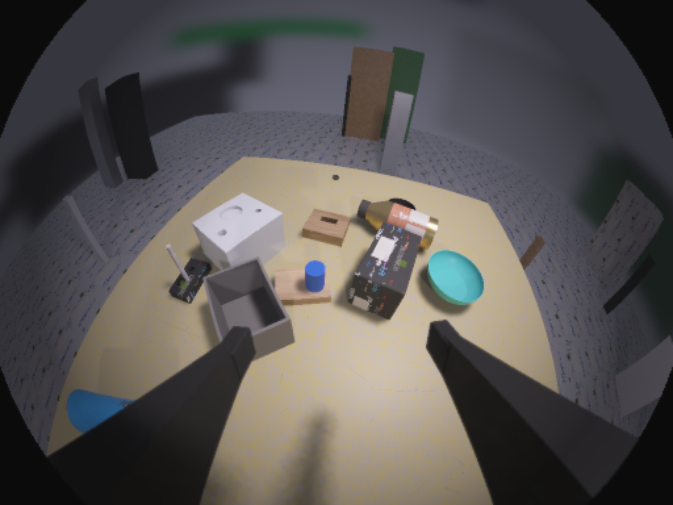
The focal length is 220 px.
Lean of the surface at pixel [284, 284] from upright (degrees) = 90
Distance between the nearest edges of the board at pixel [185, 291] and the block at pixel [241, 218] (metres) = 0.007
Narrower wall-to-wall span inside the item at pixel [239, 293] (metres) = 0.058
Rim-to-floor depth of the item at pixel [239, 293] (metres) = 0.052
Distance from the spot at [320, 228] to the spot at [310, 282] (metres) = 0.109
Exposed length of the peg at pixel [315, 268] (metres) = 0.030
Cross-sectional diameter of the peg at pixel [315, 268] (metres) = 0.022
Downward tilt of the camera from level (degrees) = 46
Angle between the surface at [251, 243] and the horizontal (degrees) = 89
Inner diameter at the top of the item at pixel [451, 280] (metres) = 0.087
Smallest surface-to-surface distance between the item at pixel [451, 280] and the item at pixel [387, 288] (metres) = 0.021
